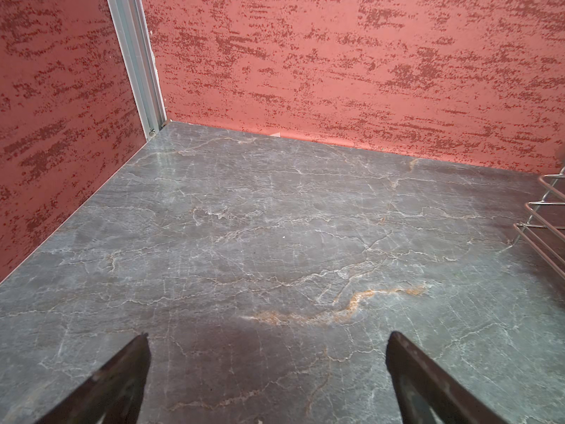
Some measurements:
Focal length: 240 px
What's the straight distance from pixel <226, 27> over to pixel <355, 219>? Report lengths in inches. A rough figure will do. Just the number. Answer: 13
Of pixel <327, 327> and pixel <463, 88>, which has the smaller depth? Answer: pixel <327, 327>
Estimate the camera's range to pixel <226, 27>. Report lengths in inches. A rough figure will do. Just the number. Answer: 14
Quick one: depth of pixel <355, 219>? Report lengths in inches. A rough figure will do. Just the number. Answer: 11
